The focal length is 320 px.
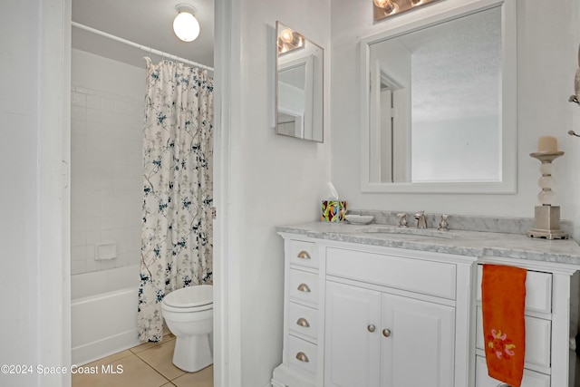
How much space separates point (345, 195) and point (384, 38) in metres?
0.99

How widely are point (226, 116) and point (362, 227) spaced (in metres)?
0.94

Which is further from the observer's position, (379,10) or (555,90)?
(379,10)

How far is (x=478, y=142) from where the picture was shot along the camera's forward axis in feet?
5.35

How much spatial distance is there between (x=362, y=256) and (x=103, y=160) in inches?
97.2

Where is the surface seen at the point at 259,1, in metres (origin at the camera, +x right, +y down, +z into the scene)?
(-0.16, -1.01, 1.66)

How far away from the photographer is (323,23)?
2.09 metres

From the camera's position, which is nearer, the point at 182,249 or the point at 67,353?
the point at 67,353

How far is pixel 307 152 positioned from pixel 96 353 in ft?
6.53

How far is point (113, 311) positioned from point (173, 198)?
2.99 ft

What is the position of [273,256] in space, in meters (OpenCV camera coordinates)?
(-0.09, 0.35, 1.77)

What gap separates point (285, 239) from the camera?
172cm

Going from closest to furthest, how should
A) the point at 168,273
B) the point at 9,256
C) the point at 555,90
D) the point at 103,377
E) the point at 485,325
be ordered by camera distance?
the point at 9,256
the point at 485,325
the point at 555,90
the point at 103,377
the point at 168,273

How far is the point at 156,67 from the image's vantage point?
2408 millimetres

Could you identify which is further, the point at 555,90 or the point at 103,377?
the point at 103,377

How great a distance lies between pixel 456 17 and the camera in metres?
1.68

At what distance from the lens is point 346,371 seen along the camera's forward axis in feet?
4.79

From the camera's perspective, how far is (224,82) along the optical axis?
1556 millimetres

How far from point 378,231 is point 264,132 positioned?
82cm

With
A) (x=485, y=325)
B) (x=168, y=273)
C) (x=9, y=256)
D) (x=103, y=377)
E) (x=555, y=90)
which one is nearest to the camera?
(x=9, y=256)

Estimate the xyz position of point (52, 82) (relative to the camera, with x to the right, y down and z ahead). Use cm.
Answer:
(-72, -34, 95)

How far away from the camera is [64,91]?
99 cm

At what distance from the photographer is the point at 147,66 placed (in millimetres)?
2381
